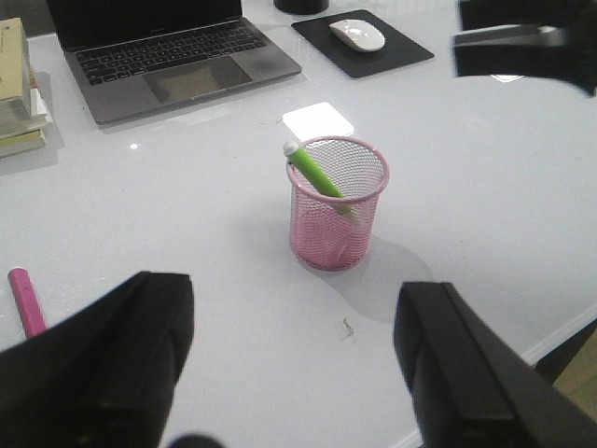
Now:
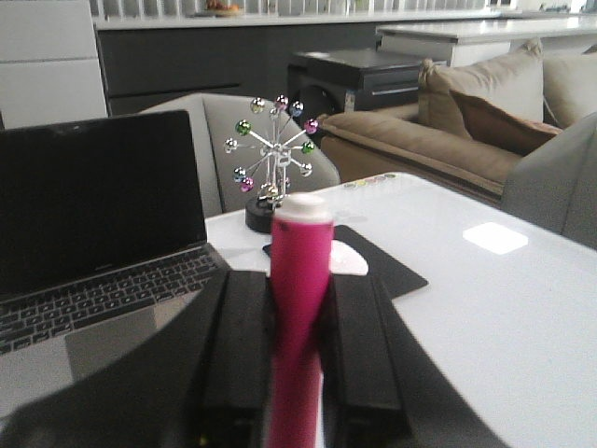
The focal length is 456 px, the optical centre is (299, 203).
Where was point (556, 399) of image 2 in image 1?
[519, 130]
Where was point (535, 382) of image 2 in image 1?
[506, 120]
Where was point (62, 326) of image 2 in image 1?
[138, 68]
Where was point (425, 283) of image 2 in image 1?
[432, 56]
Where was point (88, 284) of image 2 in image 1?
[148, 42]
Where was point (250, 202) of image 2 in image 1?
out of view
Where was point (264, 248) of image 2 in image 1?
[293, 25]
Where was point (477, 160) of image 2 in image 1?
out of view
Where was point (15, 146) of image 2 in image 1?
out of view
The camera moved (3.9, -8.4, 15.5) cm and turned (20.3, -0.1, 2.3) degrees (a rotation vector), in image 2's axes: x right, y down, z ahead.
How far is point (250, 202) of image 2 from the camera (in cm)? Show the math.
In image 1: out of view, so can't triangulate
Depth by eye ~ 80.3 cm
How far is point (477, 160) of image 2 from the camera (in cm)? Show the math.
In image 1: out of view, so can't triangulate
Depth by eye ~ 136.4 cm
